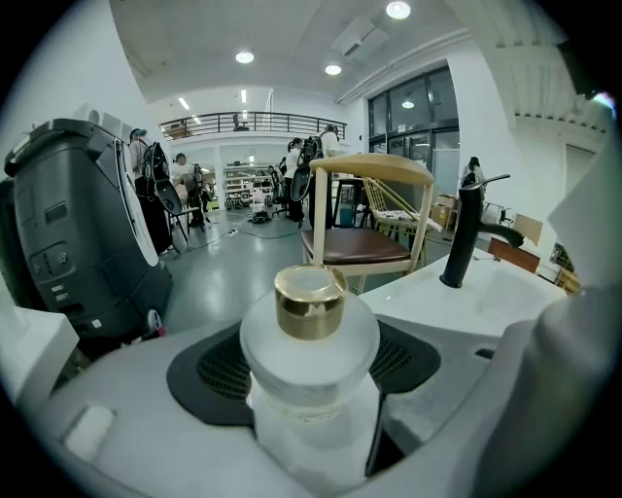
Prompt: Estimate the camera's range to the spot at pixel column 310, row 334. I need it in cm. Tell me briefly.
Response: Measured from the camera, the spot at pixel column 310, row 334 is 6.7 cm away.

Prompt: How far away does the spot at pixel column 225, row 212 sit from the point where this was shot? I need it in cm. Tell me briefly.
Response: The spot at pixel column 225, row 212 is at a depth of 370.7 cm.

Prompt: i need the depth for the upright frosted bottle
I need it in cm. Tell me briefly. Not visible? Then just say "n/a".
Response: Relative to the camera, the upright frosted bottle sits at a depth of 6.4 cm.

